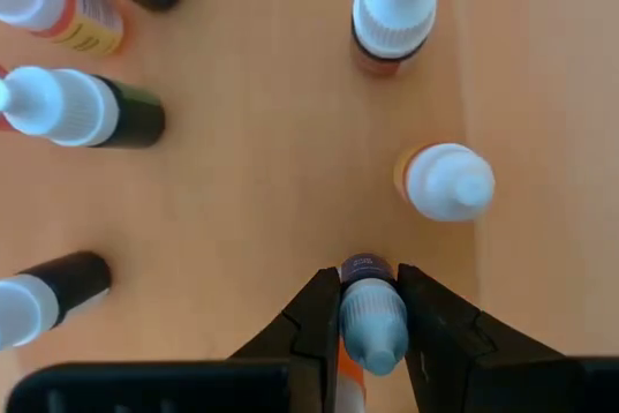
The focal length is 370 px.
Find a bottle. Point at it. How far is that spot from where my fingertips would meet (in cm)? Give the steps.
Where the fingertips would meet: at (363, 276), depth ≈ 11.0 cm
Bottle: at (66, 105), depth ≈ 7.8 cm
Forward = object depth - fingertip depth = 7.8 - 11.0 = -3.2 cm
Right of the fingertips ≈ -6.5 cm
Down from the fingertips ≈ -4.1 cm
Total distance = √(forward² + right² + down²) = √((-3.2)² + (-6.5)² + (-4.1)²) = 8.3 cm
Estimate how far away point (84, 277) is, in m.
0.11
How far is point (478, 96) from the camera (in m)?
0.11
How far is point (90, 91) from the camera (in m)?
0.08
